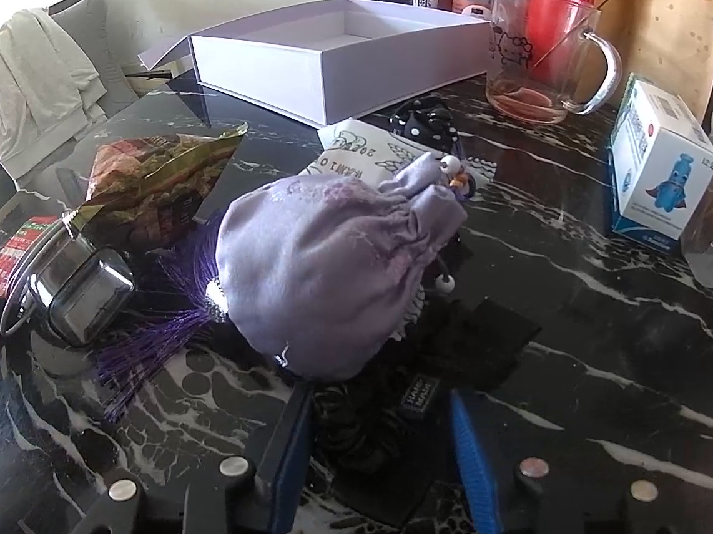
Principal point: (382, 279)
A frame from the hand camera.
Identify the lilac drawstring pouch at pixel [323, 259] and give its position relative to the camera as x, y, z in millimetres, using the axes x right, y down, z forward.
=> (-15, -8, 95)
